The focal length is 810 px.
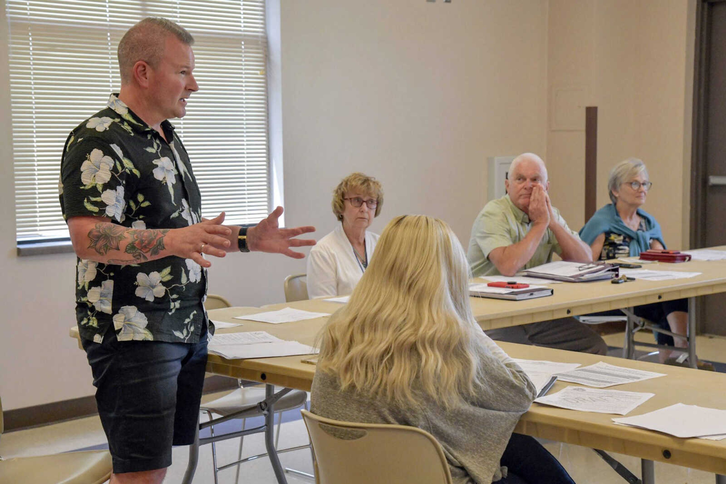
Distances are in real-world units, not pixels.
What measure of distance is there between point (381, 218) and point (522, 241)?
1.71 meters

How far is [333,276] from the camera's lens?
3.69m

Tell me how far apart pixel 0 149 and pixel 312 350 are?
98.2 inches

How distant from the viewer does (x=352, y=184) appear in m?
3.75

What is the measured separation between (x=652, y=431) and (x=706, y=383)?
1.50ft

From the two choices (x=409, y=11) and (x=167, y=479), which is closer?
(x=167, y=479)

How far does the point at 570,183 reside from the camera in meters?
6.26

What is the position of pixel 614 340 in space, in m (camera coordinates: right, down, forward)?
(1.94, 0.76, 6.26)

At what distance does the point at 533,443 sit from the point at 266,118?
3.52 meters

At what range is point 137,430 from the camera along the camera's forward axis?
2031 millimetres

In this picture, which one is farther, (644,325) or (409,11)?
(409,11)

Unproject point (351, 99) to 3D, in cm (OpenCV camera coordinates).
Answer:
(-8, -93, 532)

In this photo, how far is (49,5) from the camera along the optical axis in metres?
4.27

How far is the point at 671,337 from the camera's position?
15.7 ft

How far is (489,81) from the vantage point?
6.03m

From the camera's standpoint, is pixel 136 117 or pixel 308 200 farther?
pixel 308 200

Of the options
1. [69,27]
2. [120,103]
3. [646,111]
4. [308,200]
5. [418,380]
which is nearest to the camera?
[418,380]

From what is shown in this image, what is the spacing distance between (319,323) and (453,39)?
3467 mm

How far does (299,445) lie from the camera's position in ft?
13.0

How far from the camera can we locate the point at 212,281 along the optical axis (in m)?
4.78

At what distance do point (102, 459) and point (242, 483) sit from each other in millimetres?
1185

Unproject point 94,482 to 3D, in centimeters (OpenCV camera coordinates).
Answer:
(-75, 67, 225)

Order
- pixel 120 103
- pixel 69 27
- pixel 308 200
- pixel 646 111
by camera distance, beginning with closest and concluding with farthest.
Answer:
pixel 120 103, pixel 69 27, pixel 308 200, pixel 646 111
